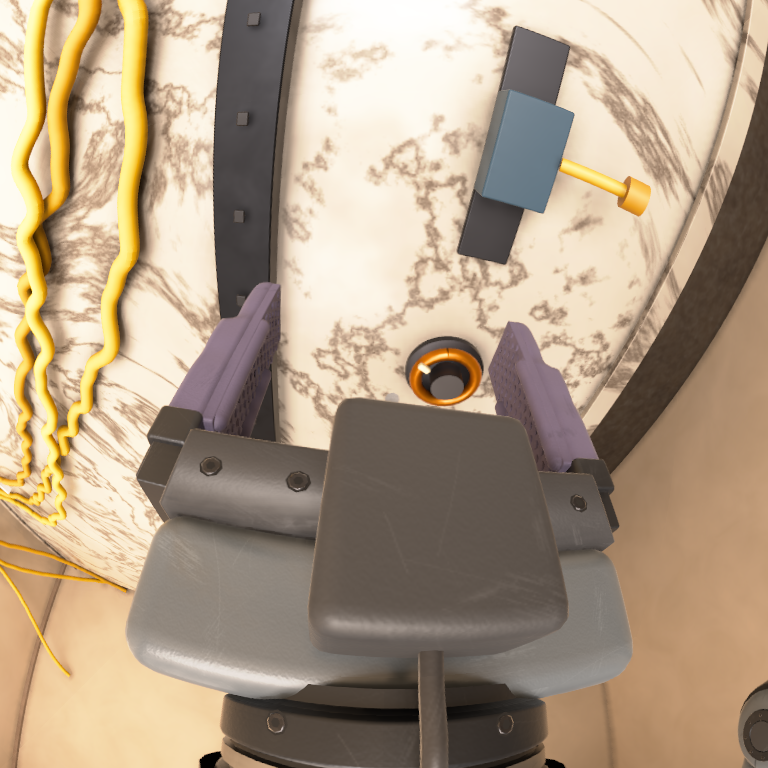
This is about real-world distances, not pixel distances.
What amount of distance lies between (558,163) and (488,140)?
0.058 m

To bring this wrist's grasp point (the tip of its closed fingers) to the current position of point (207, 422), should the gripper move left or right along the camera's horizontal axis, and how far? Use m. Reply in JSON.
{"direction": "left", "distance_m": 0.048}

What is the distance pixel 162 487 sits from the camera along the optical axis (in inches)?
2.80

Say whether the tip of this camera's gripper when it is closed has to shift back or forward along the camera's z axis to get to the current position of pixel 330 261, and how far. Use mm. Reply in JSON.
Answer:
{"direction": "forward", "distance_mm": 186}

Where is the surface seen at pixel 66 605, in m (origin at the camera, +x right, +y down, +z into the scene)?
(-1.716, 1.197, 1.241)

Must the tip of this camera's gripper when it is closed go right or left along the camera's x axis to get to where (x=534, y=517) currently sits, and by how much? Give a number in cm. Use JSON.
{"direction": "right", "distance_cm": 1.7}

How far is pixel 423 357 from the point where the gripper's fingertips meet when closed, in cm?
23.9

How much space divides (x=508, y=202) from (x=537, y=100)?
8.7 cm

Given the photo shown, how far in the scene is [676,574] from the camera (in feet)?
4.036

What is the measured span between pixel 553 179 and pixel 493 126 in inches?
2.45

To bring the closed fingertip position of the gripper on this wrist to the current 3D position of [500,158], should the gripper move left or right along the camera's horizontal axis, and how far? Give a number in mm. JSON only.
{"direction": "right", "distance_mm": 83}

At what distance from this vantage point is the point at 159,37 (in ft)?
0.598

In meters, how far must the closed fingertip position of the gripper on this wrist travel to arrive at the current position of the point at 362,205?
0.202

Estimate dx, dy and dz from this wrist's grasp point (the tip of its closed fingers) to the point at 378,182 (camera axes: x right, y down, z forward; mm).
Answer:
(-8, -150, 135)

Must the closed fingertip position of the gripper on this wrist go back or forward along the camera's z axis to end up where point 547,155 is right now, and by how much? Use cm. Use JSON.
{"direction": "forward", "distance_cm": 7.1}

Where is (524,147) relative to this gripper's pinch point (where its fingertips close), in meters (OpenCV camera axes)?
(0.101, -0.152, 0.070)

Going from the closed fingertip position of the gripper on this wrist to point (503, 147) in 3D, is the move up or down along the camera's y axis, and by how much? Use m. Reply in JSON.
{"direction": "up", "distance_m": 0.151}

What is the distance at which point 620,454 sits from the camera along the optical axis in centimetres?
181.3

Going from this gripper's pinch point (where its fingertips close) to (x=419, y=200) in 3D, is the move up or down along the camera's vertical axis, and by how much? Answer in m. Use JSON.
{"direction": "up", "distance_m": 0.138}

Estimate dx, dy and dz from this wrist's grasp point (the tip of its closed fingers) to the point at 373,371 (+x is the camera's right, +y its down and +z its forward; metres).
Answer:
(-0.016, 0.009, 0.276)
